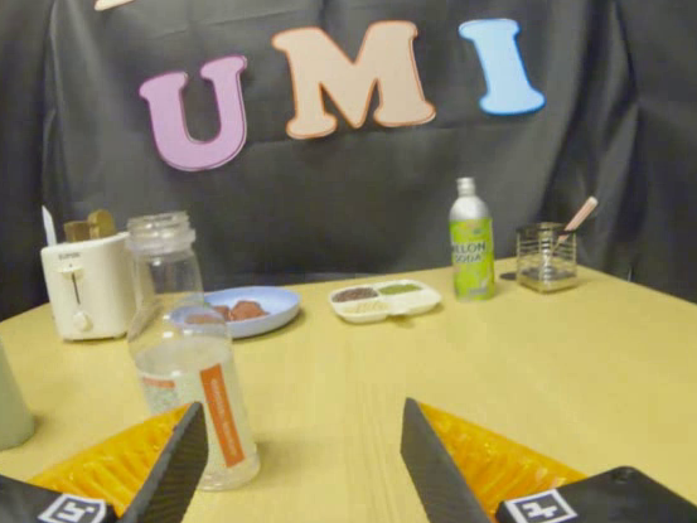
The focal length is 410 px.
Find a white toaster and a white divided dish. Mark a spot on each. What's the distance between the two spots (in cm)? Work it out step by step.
White toaster: at (87, 285), depth ≈ 53.7 cm
White divided dish: at (385, 299), depth ≈ 59.6 cm
Difference in the image plane ≈ 43.5 cm
Depth difference = 59.6 − 53.7 = 5.9 cm
Distance = √(difference in the image plane² + depth difference²) = √(43.5² + 5.9²) = 43.9 cm
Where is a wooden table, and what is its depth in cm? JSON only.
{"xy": [608, 371], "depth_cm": 29.3}
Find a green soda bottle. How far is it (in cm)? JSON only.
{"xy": [470, 241], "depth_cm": 54.1}
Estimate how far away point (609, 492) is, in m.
0.059
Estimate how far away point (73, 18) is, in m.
0.946
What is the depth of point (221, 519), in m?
0.185
